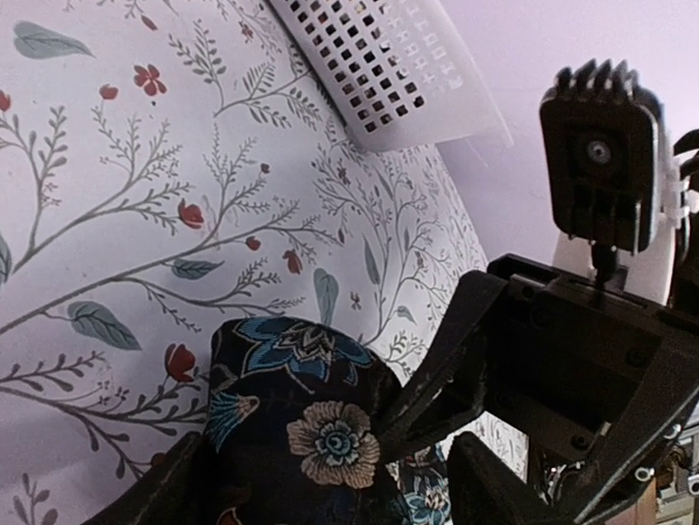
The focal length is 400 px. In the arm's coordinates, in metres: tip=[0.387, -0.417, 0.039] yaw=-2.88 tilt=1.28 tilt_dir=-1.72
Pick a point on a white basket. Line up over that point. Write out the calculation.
White basket: pixel (380, 41)
Spot straight below the gripper: (233, 458)
Error right in the image ≈ 0.020 m
Error up in the image ≈ 0.229 m
Image right, in the arm's axes = (cos(yaw), sin(yaw)) = (cos(-2.88), sin(-2.88)) = (-0.966, -0.259)
Image up, in the arm's axes = (-sin(yaw), cos(yaw)) = (0.259, -0.966)
Move = error right · image right + error up · image up = 0.020 · (-0.966, -0.259) + 0.229 · (0.259, -0.966) = (0.040, -0.226) m
Target = tip + move = (0.387, -0.417) + (0.040, -0.226) = (0.427, -0.643) m
Length of the move = √(0.040² + (-0.226)²) = 0.230 m
Lined up to begin with (within 0.02 m)? 0.230 ≥ 0.02, so no
